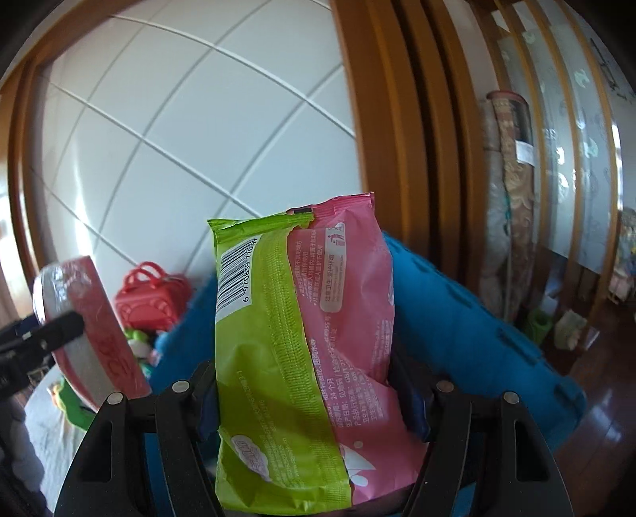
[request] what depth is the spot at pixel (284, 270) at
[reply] Its depth is about 0.093m.
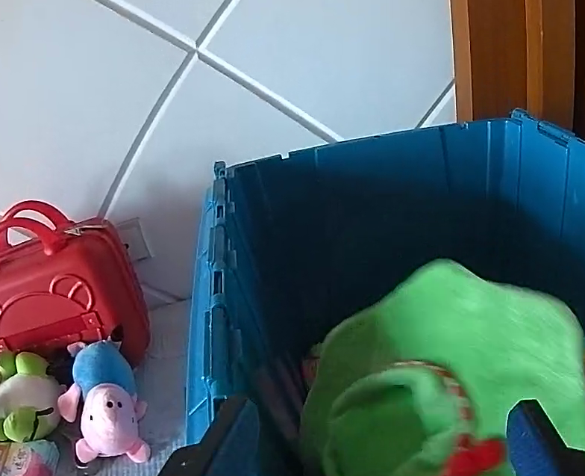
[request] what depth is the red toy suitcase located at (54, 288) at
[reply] Its depth is about 0.594m.
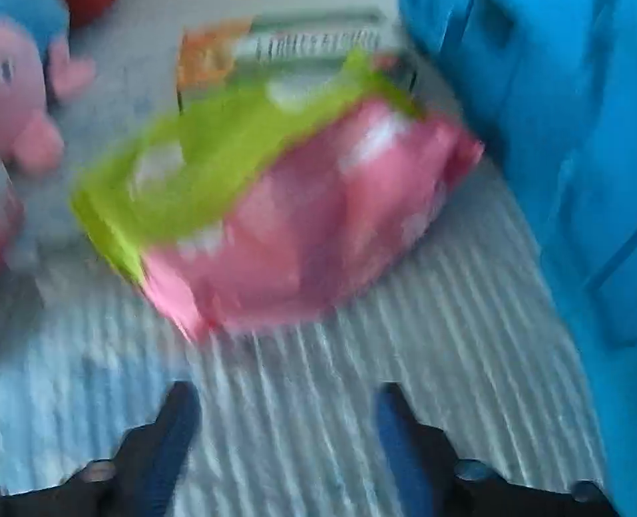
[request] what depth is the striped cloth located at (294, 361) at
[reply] Its depth is about 0.151m.
